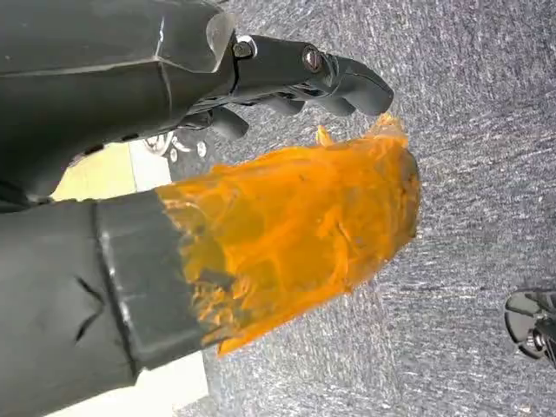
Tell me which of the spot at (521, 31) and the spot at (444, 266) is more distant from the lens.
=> The spot at (444, 266).
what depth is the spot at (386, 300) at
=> 70.1 cm.
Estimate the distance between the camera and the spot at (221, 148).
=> 104.2 cm.
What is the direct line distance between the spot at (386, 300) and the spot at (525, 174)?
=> 32.4 cm.
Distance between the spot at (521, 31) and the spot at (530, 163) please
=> 17.9 cm.
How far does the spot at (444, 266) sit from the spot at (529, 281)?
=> 12.4 cm.
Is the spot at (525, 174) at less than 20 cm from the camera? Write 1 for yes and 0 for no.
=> 0
